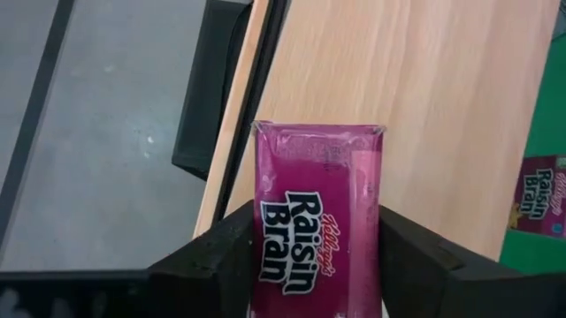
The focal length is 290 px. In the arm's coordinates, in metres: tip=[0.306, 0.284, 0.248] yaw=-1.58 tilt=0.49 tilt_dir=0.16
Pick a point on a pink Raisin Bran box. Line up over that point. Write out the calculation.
Pink Raisin Bran box: at (319, 216)
Going straight down, the gripper lands at: (311, 211)
Offset right in the image ≈ 0.003 m
Offset up in the image ≈ 0.000 m
Image right, in the arm's axes = (cos(yaw), sin(yaw)) = (cos(-1.58), sin(-1.58)) = (-0.009, -1.000)
Image up, in the arm's axes = (-sin(yaw), cos(yaw)) = (1.000, -0.009)
Move = offset right · image right + offset up · image up = 0.003 · (-0.009, -1.000) + 0.000 · (1.000, -0.009) = (0.000, -0.003) m
Target = tip + move = (0.306, 0.284) + (0.000, -0.003) = (0.306, 0.281) m
Length of the move = √(0.000² + (-0.003)²) = 0.003 m
Lined up to begin with (within 0.02 m)? 0.003 < 0.02, so yes
